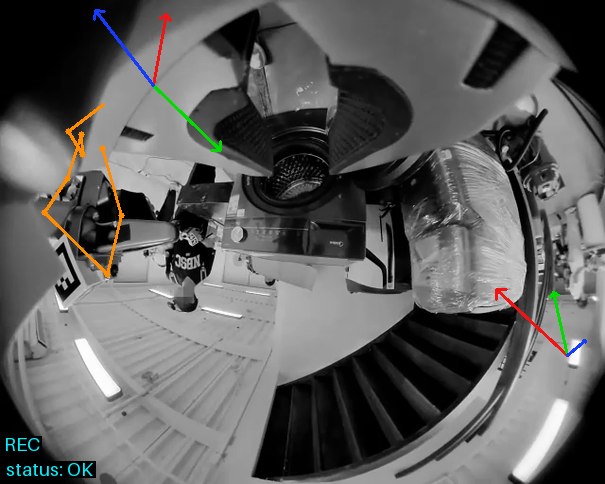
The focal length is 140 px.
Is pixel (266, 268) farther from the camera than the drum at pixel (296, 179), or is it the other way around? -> Pixel (266, 268), it's more distant.
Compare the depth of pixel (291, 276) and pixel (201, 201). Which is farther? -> Pixel (291, 276) is further away.
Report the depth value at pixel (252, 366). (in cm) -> Estimated at 185.3 cm.
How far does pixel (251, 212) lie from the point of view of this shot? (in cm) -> Roughly 55.2 cm.
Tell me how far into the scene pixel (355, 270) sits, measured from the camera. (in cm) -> Around 125.5 cm.
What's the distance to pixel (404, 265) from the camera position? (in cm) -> Depth: 108.9 cm.
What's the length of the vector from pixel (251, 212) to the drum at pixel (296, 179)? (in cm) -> That's roughly 50.9 cm.
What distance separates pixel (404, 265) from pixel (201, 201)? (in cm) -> About 163.9 cm, straight-line.
